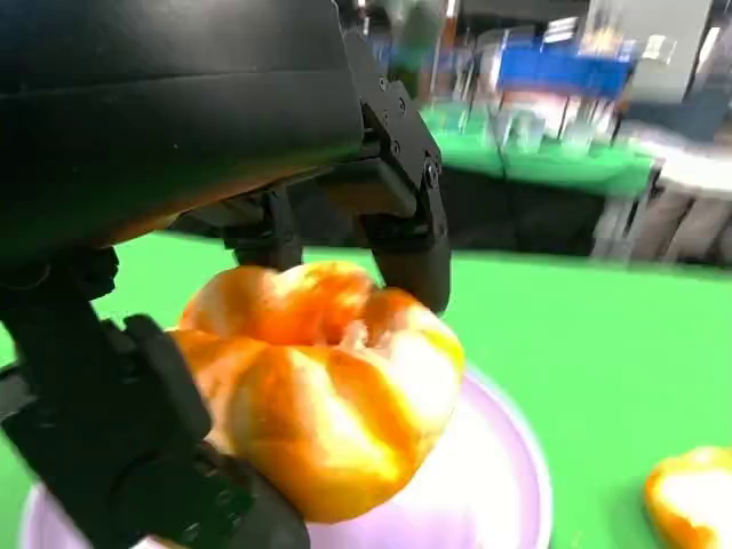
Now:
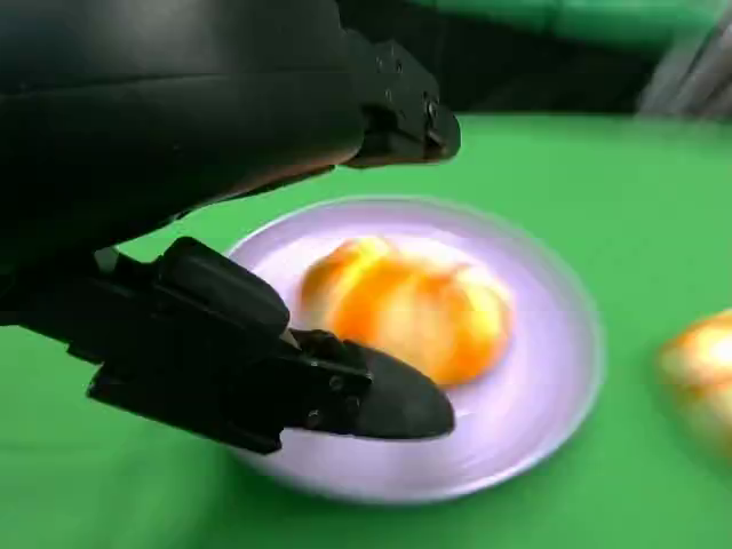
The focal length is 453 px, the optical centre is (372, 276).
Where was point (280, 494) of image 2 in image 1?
out of view
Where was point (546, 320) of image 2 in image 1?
[508, 441]
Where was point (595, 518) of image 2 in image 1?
out of view
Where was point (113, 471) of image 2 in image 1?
out of view
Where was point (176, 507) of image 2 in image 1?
out of view
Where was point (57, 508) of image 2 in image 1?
out of view
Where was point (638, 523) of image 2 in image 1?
out of view
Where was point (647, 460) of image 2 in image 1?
out of view
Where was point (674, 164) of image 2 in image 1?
[634, 278]
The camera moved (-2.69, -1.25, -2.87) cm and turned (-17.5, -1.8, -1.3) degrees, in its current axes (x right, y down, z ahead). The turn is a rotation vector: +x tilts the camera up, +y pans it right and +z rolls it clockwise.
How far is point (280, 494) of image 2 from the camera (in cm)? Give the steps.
Same point in image 1: out of view, so can't triangulate
Depth ≈ 18.2 cm
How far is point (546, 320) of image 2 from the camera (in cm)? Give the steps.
Same point in image 1: (508, 441)
Lens distortion: small
Without the rotation = (508, 441) rotated by (17.5, 1.8, 1.3) degrees = (513, 300)
Shift in x = 513 − 546 = -33 px
Pixels from centre = 513 − 372 = 141 px
Depth = (focal length × move right − pixels from centre × move ahead) ÷ shift = (453 × (-2.69) − 141 × (-2.87)) ÷ (-33) = (-1218.57 − (-404.67)) ÷ (-33) = -813.9 ÷ (-33) = 24.7 cm
